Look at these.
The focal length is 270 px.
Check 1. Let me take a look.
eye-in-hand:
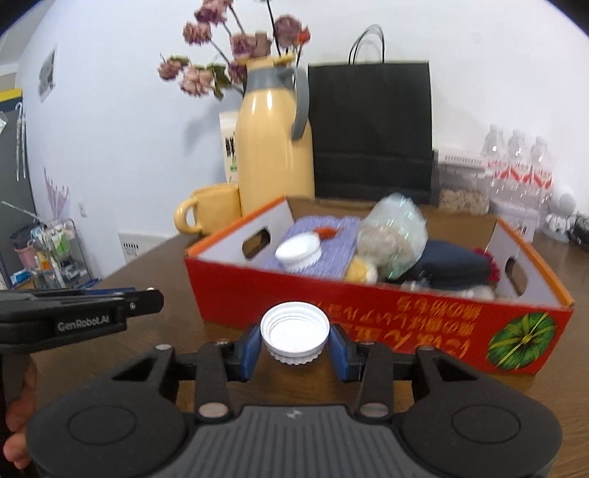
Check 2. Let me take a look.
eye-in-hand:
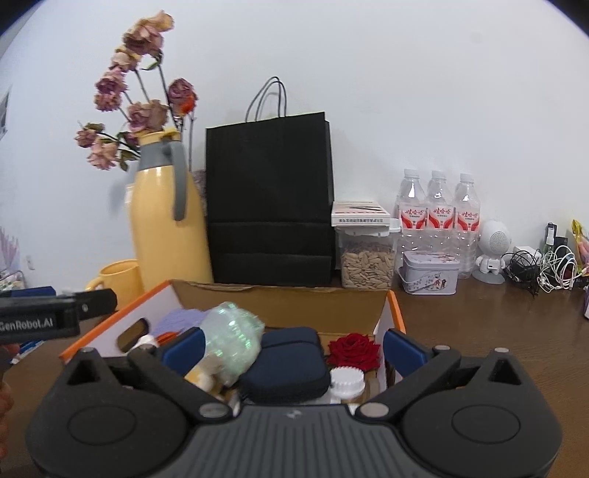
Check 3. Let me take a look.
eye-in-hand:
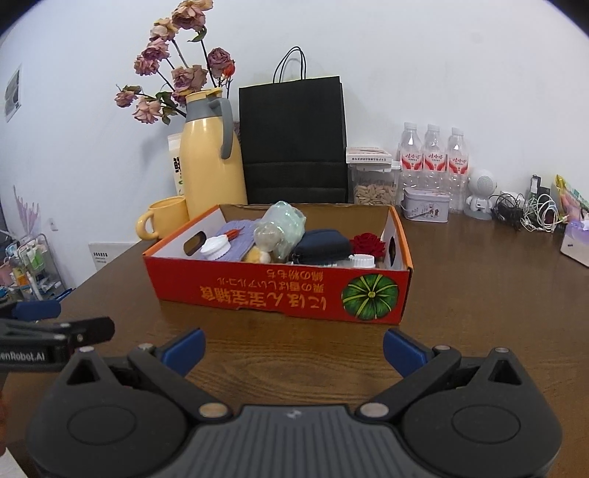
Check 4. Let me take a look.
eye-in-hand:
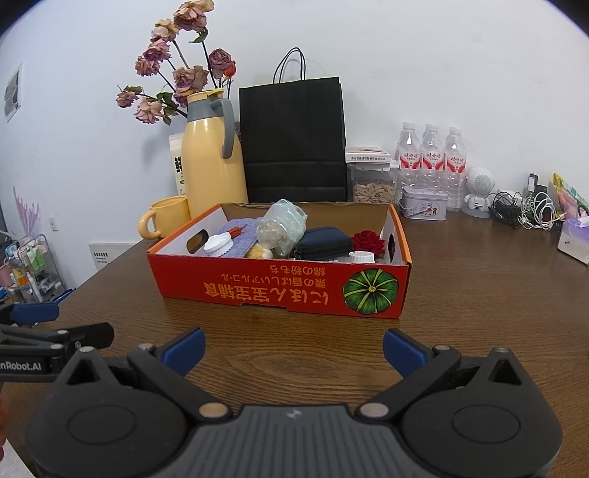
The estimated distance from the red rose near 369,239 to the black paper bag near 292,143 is 33 centimetres.
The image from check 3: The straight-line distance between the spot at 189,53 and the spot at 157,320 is 78 centimetres.
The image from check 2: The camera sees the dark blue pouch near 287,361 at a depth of 21 centimetres.
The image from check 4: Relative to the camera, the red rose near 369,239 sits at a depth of 40 centimetres.
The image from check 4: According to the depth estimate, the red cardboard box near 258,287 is 31 centimetres from the camera.
